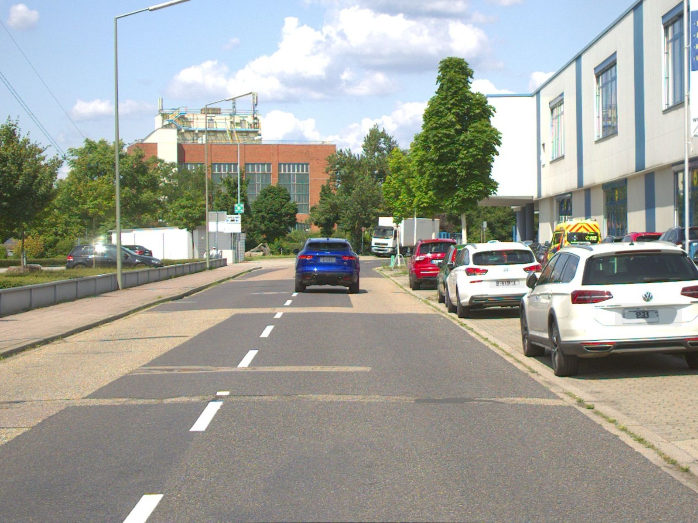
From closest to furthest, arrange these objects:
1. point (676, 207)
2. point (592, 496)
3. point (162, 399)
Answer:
1. point (592, 496)
2. point (162, 399)
3. point (676, 207)

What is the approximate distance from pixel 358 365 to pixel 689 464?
781 cm

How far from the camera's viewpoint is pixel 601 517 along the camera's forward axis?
27.6ft

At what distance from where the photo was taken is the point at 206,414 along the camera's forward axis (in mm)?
13005

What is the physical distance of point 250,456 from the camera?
34.1 feet

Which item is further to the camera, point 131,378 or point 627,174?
point 627,174

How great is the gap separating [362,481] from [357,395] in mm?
5187

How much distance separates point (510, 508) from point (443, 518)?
568 mm

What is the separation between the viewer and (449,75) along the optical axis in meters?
39.5

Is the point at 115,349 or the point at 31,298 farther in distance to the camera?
the point at 31,298

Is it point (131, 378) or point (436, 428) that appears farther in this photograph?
point (131, 378)

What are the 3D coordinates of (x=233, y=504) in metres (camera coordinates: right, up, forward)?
(-0.66, -1.37, 8.49)

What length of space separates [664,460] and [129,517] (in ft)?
14.4

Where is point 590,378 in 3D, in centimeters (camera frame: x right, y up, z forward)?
(274, -132, 1701)

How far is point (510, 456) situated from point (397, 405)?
307 cm

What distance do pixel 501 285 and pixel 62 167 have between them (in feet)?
62.9

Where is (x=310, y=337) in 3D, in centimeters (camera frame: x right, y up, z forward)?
(-59, -117, 2301)

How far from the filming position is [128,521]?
815 centimetres

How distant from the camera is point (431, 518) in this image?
8.13 metres

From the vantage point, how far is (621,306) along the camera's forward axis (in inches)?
641

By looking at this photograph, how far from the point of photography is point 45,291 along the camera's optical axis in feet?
110

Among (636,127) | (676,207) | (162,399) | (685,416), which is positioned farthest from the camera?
(636,127)

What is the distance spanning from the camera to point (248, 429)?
1176 centimetres
